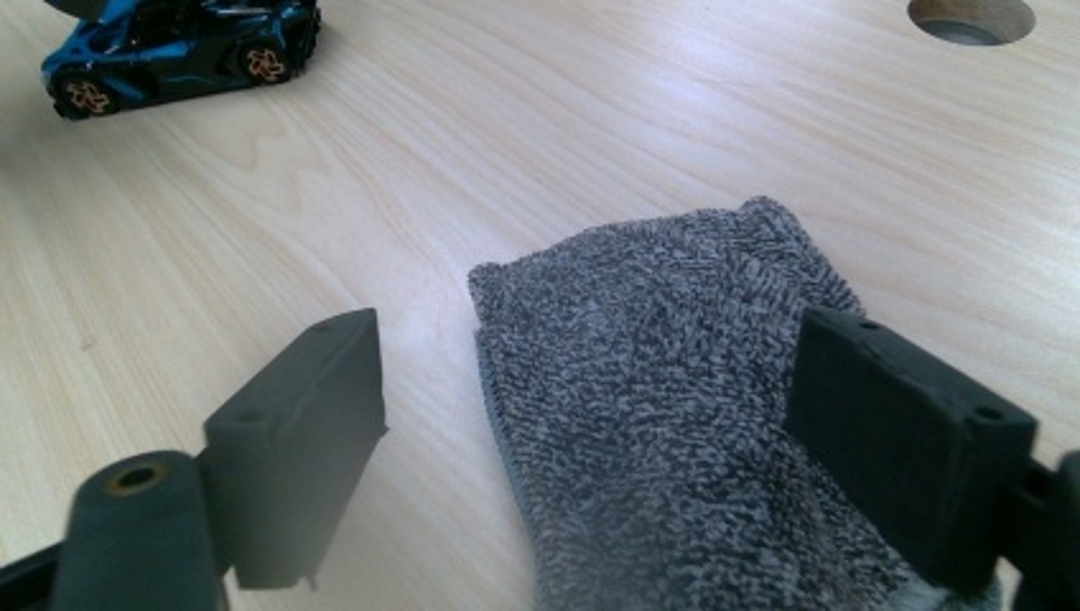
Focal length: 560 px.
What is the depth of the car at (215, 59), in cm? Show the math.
True span ≈ 12.3 cm
Edges: (44, 59), (309, 59)
Apparent span = 309 - 44 = 265 px
Distance from the camera = focal length * true span / apparent span = 560 * 12.3 / 265 = 26.0 cm
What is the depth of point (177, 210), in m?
0.234
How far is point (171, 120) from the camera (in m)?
0.270
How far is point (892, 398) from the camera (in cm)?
7.2
